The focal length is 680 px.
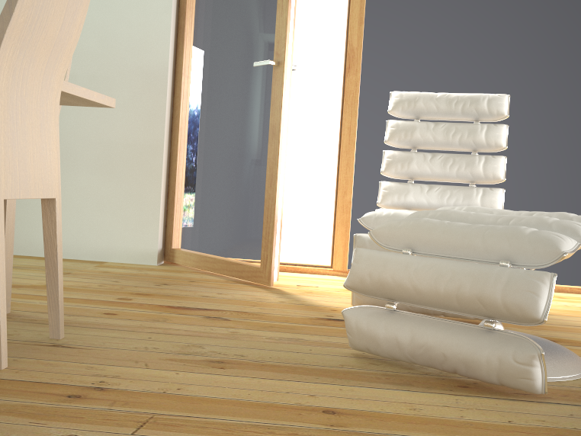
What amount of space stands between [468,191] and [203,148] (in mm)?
1349

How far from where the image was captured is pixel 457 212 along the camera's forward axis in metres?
2.00

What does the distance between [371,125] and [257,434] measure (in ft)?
8.52

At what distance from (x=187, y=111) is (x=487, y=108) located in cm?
154

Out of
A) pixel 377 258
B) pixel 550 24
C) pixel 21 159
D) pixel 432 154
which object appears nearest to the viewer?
pixel 21 159

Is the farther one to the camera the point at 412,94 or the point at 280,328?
the point at 412,94

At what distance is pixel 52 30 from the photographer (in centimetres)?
171

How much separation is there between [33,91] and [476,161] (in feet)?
6.61

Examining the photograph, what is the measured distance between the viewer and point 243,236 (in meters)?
3.20

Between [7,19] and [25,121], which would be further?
[25,121]

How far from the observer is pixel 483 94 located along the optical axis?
318 cm

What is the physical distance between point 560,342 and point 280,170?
1.36m

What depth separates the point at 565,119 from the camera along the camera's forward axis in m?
3.55

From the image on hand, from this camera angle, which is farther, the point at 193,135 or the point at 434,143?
the point at 193,135

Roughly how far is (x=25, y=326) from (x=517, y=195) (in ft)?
8.46

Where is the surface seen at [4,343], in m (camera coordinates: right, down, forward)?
(-0.66, 0.29, 1.56)

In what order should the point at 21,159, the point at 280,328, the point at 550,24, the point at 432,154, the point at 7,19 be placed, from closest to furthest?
1. the point at 7,19
2. the point at 21,159
3. the point at 280,328
4. the point at 432,154
5. the point at 550,24

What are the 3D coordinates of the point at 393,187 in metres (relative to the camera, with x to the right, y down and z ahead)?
(0.47, -0.14, 3.12)

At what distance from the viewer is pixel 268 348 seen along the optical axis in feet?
6.28

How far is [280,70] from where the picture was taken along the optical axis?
118 inches

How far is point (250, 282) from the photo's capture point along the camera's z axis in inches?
126

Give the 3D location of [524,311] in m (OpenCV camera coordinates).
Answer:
(0.54, 0.21, 1.55)

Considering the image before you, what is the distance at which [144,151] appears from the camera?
141 inches
